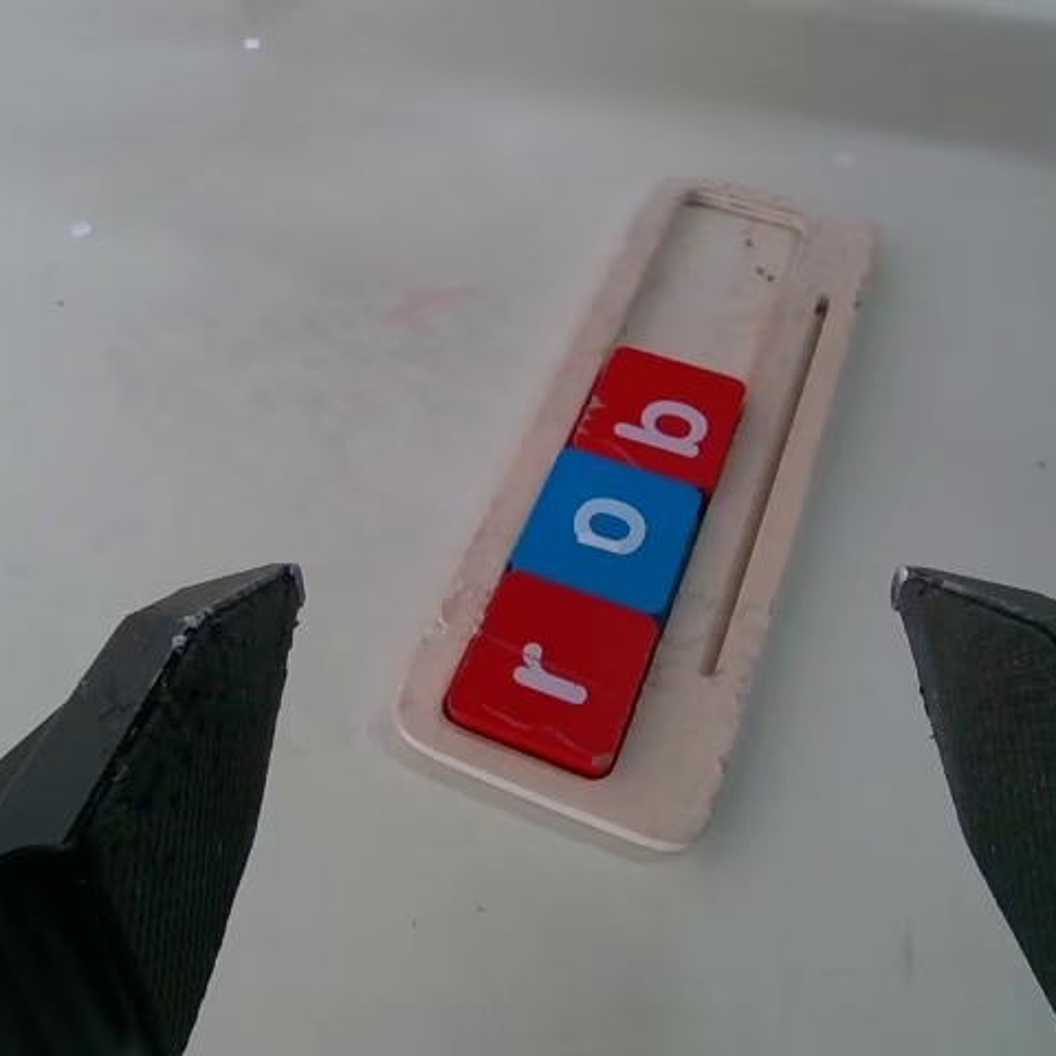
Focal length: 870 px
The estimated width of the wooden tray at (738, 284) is 6 centimeters.
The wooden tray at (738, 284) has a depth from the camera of 22 centimeters.
